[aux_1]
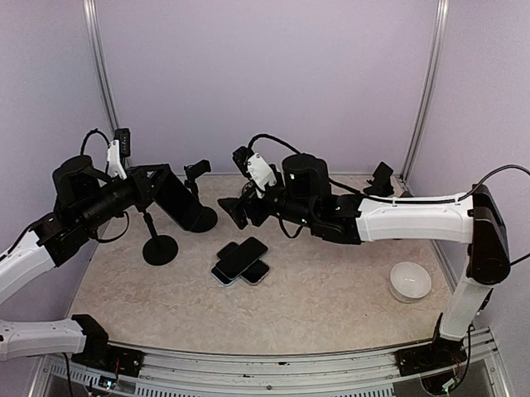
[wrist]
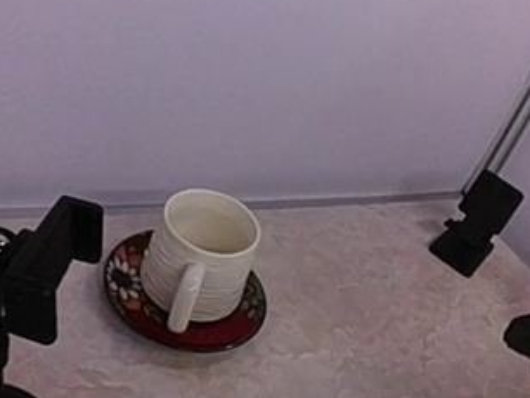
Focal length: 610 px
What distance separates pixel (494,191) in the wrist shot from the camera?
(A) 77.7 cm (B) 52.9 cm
(A) 77.7 cm
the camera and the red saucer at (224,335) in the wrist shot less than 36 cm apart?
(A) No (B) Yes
(A) No
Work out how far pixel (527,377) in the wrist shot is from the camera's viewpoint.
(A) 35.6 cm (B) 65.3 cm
(B) 65.3 cm
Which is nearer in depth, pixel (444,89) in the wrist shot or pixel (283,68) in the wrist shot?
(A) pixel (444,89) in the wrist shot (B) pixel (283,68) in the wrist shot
(B) pixel (283,68) in the wrist shot
